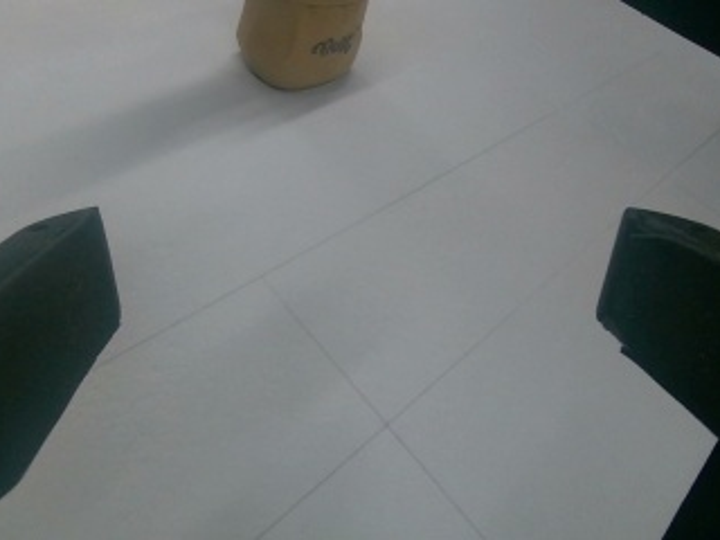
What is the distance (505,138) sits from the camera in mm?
359

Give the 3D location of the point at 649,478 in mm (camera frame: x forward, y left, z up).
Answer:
(233, -133, -96)

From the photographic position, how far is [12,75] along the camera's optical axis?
27.8 centimetres

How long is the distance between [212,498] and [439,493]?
0.091m

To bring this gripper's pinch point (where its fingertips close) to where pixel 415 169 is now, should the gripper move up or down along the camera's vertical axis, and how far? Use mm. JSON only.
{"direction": "up", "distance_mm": 60}

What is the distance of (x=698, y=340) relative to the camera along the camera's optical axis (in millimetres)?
73

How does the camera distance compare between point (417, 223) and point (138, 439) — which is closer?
point (138, 439)

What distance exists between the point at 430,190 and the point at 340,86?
0.107m

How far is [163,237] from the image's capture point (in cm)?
24.0

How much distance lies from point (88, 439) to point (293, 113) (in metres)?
0.227

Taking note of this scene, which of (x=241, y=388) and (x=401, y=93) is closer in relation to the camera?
(x=241, y=388)

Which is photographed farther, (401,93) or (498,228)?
(401,93)

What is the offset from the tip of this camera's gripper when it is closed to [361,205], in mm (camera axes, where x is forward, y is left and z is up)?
(179, -3, 33)

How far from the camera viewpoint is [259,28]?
0.304 meters

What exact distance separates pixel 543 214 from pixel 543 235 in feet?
0.059

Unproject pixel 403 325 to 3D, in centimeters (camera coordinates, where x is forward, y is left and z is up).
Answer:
(24.7, -2.1, -2.8)

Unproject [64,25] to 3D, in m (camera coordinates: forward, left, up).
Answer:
(0.316, 0.201, 0.166)

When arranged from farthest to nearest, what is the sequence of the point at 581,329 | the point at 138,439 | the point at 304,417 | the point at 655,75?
the point at 655,75
the point at 581,329
the point at 304,417
the point at 138,439

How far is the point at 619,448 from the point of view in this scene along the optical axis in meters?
0.237

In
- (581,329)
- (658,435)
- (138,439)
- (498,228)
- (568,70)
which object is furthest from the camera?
(568,70)

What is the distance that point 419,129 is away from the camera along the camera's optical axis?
0.342m

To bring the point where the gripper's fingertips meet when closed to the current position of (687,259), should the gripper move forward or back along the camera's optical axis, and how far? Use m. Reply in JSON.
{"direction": "back", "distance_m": 0.034}

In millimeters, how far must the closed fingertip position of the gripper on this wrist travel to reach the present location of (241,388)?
123

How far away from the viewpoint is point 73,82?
28.7cm

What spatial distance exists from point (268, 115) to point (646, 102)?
0.335 m

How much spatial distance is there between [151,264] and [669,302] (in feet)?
0.698

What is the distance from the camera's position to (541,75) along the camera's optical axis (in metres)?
0.423
